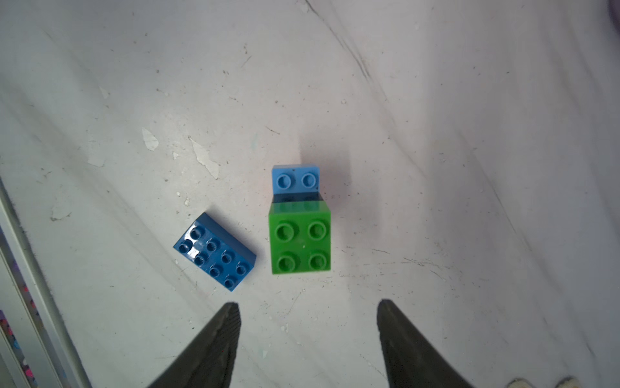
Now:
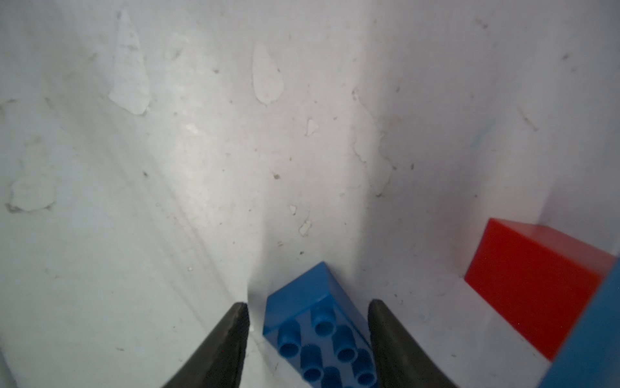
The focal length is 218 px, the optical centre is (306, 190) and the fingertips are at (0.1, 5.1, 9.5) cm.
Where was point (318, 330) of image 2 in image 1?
[193, 237]
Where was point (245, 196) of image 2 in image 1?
[155, 192]
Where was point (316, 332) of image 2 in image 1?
[193, 238]
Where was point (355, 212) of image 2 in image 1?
[208, 189]
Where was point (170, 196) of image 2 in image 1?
[120, 199]
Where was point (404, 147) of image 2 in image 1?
[220, 154]
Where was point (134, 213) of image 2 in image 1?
[106, 210]
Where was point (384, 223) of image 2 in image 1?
[224, 191]
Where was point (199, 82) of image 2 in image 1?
[122, 148]
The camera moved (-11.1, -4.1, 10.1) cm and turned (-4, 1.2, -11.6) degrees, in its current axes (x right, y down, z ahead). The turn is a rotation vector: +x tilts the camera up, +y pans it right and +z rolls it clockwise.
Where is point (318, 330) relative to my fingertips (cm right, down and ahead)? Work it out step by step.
Same point in image 1: (193, 237)
Lens distortion: small
Without the rotation = (193, 237) rotated by (4, -1.2, 11.6) degrees = (183, 198)
Shift in x = 183 - 318 = -135 px
Pixels from centre = 183 - 306 = -123 px
Depth = (focal length · move right - pixels from centre · move ahead) / shift = (218 · (-11.1) - (-123) · 10.1) / (-135) = (-2419.8 - (-1242.3)) / (-135) = -1177.5 / (-135) = 8.7 cm
Right of the camera ≈ 0.5 cm
Down from the camera ≈ 5.2 cm
From the fingertips = (right, down, depth) - fingertips = (0.5, 5.2, 8.7) - (0.1, 5.1, 9.5) = (0.4, 0.1, -0.8) cm
Between the fingers? yes
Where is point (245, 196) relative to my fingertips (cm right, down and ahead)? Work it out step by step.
Same point in image 1: (155, 192)
Lens distortion: small
Without the rotation = (155, 192) rotated by (4, -1.2, 11.6) degrees = (151, 145)
Shift in x = 151 - 245 = -94 px
Pixels from centre = 151 - 306 = -155 px
Depth = (focal length · move right - pixels from centre · move ahead) / shift = (218 · (-11.1) - (-155) · 10.1) / (-94) = (-2419.8 - (-1565.5)) / (-94) = -854.3 / (-94) = 9.1 cm
Right of the camera = (x - centre x) · depth / focal length = (245 - 306) · 9.1 / 218 = -2.5 cm
Down from the camera = (y - centre y) · depth / focal length = (196 - 190) · 9.1 / 218 = 0.3 cm
From the fingertips = (right, down, depth) - fingertips = (-2.5, 0.3, 9.1) - (0.1, 5.1, 9.5) = (-2.6, -4.8, -0.4) cm
Between the fingers? no
